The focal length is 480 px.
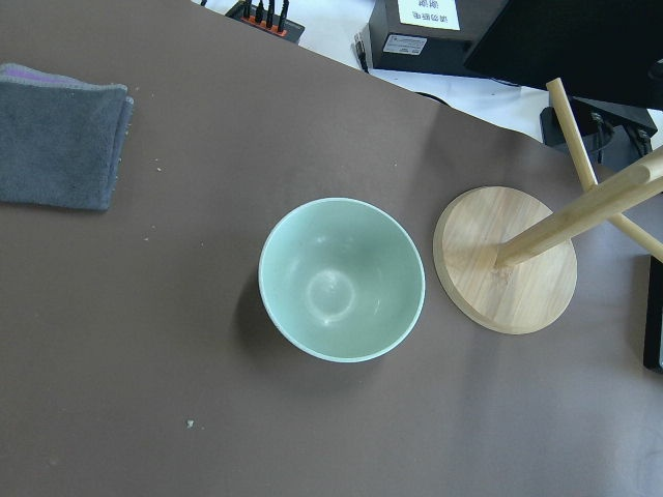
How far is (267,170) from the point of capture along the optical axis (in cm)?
45.6

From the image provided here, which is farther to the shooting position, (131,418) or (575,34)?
(575,34)

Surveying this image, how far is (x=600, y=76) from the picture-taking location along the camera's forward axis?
0.496 m

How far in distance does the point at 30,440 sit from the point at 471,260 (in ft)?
1.282

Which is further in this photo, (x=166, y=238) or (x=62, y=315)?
(x=166, y=238)

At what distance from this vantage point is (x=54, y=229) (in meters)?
0.398

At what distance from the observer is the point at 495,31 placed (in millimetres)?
455

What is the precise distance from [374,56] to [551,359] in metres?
0.434

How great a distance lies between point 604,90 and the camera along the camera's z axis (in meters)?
0.519

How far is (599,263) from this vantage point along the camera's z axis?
0.498m

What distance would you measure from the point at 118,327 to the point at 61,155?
0.157 meters

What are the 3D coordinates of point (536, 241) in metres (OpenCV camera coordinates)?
(0.173, -0.004, 0.408)

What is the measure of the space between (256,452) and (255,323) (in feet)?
0.333

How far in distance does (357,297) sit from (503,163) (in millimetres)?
231

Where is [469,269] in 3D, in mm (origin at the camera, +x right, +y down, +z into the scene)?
(130, 22, 453)

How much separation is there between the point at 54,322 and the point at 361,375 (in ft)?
0.822

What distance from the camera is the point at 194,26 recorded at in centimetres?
49.1

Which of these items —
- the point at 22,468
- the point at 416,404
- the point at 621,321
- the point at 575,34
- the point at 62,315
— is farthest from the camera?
the point at 621,321

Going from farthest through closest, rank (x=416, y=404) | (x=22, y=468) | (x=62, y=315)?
1. (x=416, y=404)
2. (x=62, y=315)
3. (x=22, y=468)

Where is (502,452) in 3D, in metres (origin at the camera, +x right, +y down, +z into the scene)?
(0.147, 0.178, 0.414)

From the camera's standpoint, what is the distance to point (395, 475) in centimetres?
39.0

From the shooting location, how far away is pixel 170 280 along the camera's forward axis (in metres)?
0.404

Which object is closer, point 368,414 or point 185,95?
point 368,414
